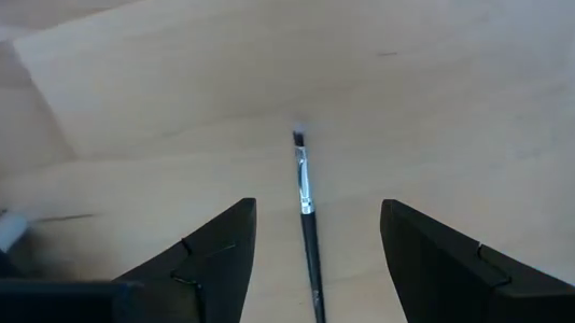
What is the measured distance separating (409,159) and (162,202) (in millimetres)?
106

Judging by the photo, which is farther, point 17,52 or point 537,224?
point 537,224

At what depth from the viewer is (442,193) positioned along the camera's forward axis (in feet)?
0.497

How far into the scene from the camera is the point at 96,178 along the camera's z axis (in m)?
0.143

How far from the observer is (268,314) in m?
0.184

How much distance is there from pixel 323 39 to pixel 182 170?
75 mm

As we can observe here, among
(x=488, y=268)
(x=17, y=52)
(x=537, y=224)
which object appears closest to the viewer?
(x=488, y=268)

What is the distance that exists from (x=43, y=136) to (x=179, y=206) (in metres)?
0.059

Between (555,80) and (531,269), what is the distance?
0.325 feet

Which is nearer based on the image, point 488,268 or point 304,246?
point 488,268

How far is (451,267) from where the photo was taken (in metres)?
0.068

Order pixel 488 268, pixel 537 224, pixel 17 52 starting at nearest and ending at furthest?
pixel 488 268
pixel 17 52
pixel 537 224

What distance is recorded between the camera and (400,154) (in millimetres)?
142

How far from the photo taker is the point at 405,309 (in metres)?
0.090

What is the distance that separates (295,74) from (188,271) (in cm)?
8.3

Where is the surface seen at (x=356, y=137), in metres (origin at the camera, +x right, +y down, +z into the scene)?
(0.027, -0.010, 0.138)

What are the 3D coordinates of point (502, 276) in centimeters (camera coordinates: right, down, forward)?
(3.8, 2.0, 6.1)

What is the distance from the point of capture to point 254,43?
11.9cm

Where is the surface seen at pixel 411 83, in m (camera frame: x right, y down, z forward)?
(0.046, -0.029, 0.128)

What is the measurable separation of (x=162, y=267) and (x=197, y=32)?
8.3 cm

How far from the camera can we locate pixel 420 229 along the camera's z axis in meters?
0.081

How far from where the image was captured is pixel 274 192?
14.8 centimetres

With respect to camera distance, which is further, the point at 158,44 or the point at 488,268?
the point at 158,44
